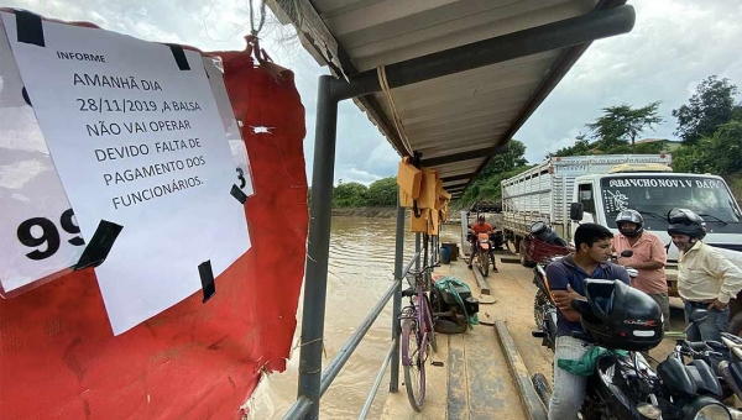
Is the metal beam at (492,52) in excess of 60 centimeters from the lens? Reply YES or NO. YES
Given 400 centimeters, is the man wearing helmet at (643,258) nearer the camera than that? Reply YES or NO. YES
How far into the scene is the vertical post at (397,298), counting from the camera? 272.7 centimeters
